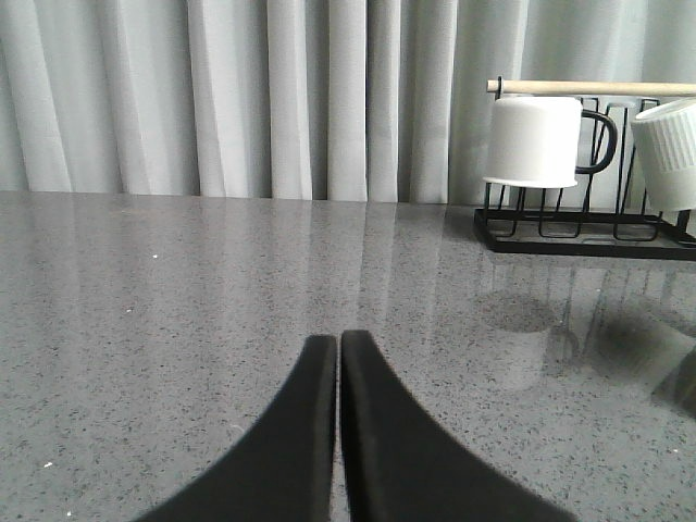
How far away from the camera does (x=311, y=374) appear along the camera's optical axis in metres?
0.095

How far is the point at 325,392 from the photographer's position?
8.9 cm

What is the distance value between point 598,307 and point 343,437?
416mm

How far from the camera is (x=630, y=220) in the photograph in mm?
678

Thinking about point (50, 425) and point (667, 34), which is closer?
point (50, 425)

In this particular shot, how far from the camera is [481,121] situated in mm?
758

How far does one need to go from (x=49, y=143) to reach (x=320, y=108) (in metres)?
0.397

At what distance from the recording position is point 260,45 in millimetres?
739

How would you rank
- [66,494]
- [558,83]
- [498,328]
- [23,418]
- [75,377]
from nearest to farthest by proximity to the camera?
[66,494] → [23,418] → [75,377] → [498,328] → [558,83]

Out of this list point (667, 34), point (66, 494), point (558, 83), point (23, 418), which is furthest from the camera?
point (667, 34)

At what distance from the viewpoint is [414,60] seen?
73.8 centimetres

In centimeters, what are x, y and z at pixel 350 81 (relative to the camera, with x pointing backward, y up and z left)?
(-72.1, 21.0, -0.3)

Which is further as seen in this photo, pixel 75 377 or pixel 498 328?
pixel 498 328

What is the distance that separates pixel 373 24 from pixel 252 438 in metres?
0.700

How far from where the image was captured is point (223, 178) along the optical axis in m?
0.773

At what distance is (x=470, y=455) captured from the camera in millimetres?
70

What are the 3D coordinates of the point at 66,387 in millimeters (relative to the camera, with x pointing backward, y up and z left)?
(-331, -93, 174)

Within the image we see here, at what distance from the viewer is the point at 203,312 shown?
1.406 feet

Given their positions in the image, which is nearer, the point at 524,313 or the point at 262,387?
the point at 262,387

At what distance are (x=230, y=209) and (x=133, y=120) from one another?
0.190 m

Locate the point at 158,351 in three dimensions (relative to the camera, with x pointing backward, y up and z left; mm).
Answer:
(-372, -80, 132)

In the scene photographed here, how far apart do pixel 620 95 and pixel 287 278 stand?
41.4 cm

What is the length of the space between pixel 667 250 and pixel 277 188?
49.8 cm
